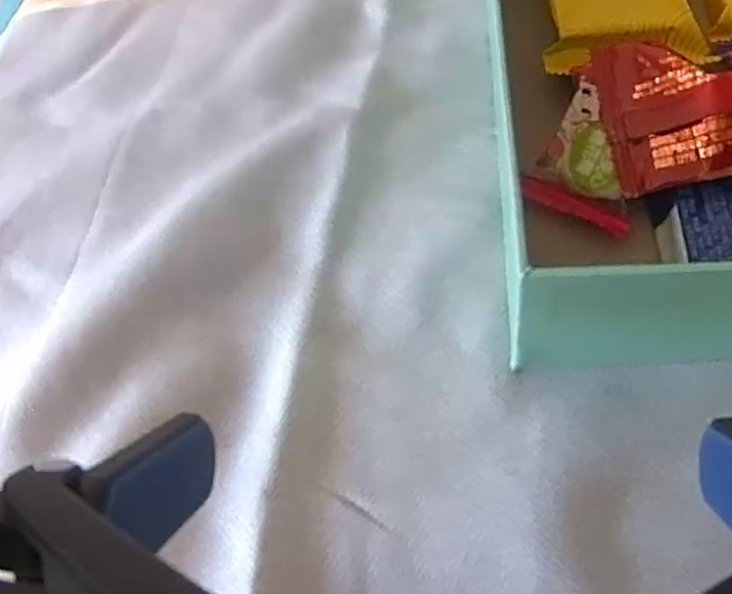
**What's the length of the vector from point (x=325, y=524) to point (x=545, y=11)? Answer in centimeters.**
Roughly 22.8 centimeters

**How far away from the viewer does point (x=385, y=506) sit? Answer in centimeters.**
Roughly 21.7 centimeters

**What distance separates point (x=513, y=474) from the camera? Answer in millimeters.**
Roughly 216 millimeters

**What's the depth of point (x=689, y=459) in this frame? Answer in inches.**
Roughly 8.3 inches

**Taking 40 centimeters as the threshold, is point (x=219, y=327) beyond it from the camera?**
No

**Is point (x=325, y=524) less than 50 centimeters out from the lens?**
Yes

